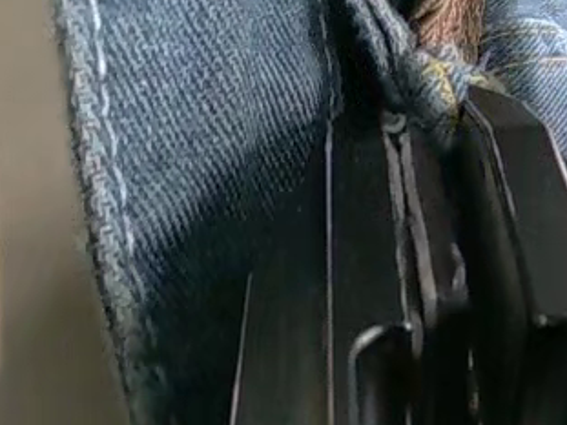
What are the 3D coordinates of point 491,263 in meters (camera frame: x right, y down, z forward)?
(0.019, 0.005, 0.064)

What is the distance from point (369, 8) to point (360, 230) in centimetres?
3.8

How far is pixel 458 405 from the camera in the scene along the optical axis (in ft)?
0.227

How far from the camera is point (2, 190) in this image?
87 millimetres

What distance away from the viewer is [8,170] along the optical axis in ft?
0.286

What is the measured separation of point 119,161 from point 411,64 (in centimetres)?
3.7

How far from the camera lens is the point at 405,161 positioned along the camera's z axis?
0.079 metres

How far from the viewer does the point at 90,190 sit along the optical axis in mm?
80

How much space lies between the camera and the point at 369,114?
8.9 cm

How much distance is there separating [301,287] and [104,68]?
0.035m

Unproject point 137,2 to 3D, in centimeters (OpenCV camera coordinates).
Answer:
(-1.6, -2.4, 8.1)

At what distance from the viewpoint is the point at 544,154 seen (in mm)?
71

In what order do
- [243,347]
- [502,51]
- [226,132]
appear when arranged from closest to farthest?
[243,347]
[226,132]
[502,51]

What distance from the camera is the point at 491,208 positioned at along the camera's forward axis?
0.067m

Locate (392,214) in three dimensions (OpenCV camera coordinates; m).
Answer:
(0.010, 0.000, 0.068)

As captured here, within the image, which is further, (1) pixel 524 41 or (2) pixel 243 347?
(1) pixel 524 41

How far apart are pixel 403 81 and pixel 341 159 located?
0.059ft

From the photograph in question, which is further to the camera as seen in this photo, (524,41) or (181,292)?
(524,41)

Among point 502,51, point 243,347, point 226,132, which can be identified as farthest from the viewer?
point 502,51

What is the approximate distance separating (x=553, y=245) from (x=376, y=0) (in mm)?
44

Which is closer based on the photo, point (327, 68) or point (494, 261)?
point (494, 261)

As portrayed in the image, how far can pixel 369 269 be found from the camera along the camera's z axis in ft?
0.206

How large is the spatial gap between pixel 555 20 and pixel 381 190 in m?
0.080
